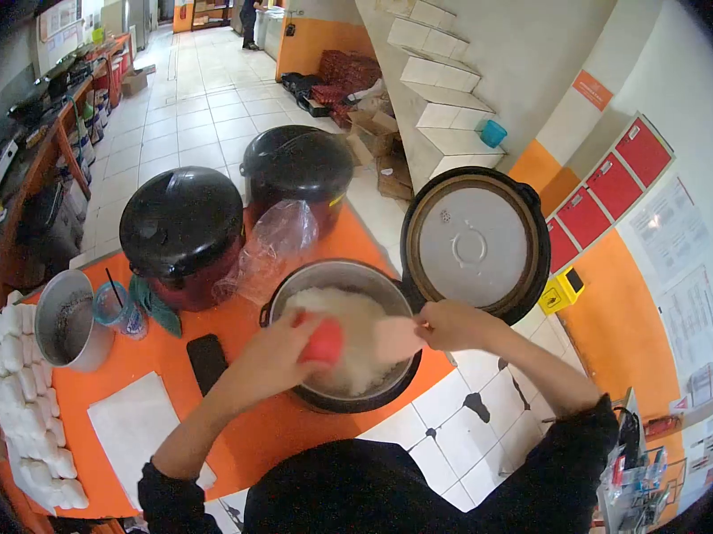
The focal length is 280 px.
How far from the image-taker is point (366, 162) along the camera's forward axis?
7.170ft

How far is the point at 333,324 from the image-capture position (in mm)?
370

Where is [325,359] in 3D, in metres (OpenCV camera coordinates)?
(-0.040, 0.119, 0.339)

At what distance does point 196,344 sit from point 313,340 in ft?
1.16

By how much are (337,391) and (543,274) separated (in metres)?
0.35

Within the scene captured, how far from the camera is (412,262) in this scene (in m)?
0.49

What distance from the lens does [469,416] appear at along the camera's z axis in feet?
4.67

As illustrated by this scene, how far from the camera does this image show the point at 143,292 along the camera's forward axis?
471mm

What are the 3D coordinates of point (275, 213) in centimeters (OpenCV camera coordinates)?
(-16.3, -10.7, 52.8)

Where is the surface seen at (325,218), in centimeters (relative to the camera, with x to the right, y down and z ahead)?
(-7.2, -11.4, 62.8)

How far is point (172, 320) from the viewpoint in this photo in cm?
50.0

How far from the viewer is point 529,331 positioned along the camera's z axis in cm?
230.0

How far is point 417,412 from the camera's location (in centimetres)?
133.8

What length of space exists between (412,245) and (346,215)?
0.38 meters

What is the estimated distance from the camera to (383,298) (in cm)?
50.4

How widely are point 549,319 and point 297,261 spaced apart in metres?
2.48
